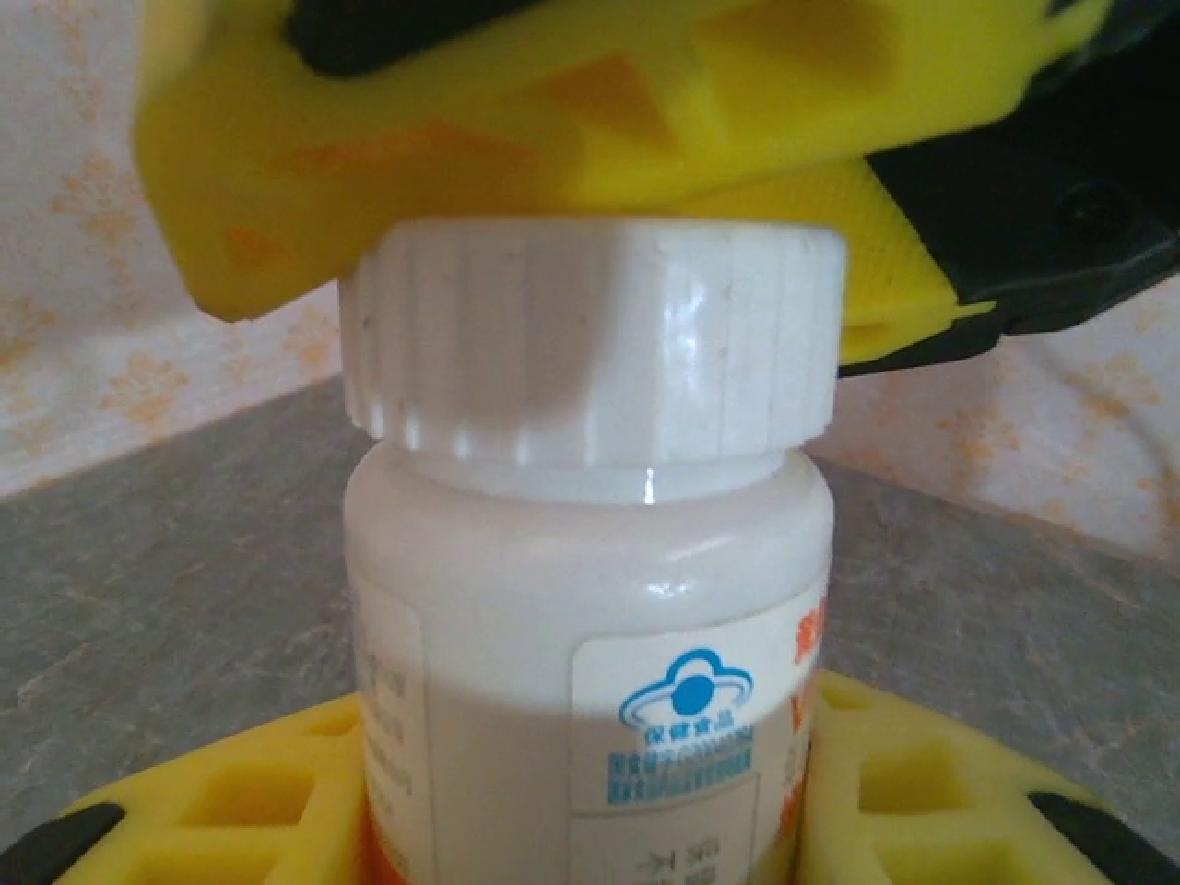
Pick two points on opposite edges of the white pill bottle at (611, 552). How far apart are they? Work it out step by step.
Real size ≈ 4.0 cm
Edges: (345, 552), (830, 552)
Apparent size = 830 - 345 = 485 px
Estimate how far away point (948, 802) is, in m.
0.065
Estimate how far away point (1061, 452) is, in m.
0.551
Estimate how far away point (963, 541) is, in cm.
50.0
